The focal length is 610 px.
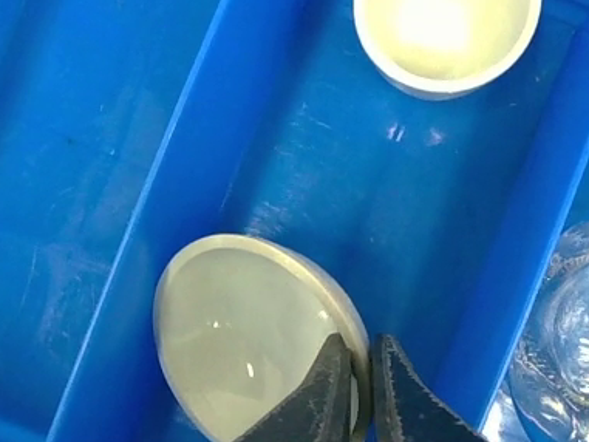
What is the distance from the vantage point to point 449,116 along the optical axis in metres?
0.184

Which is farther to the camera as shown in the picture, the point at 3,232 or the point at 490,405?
the point at 3,232

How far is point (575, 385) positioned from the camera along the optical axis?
0.124m

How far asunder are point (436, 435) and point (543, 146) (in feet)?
0.347

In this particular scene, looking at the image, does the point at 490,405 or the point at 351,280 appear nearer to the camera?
the point at 490,405

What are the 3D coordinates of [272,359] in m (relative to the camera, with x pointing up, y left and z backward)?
(-0.033, 0.005, -0.144)

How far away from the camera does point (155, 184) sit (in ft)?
0.438

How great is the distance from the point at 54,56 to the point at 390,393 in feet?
0.510

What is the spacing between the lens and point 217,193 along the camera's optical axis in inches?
6.94

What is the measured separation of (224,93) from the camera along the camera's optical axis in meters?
0.152

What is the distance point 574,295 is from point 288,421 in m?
0.073

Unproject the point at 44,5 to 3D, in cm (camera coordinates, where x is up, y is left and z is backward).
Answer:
(6.6, 7.6, -20.1)

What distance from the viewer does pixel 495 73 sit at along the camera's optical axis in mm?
143

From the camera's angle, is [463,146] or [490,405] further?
[463,146]

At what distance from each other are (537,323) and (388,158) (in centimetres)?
7.6

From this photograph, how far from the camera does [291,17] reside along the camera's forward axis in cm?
17.8

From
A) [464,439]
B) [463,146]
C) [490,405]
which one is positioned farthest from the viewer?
[463,146]

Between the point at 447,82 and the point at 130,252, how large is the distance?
0.083 m

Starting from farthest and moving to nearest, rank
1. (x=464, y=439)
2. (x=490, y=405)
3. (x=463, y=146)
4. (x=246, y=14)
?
1. (x=463, y=146)
2. (x=246, y=14)
3. (x=490, y=405)
4. (x=464, y=439)

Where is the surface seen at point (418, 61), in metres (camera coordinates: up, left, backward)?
(0.041, -0.032, -0.154)

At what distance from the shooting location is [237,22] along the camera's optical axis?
142 millimetres

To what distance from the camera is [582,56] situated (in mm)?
156

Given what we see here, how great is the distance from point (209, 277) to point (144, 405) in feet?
0.197
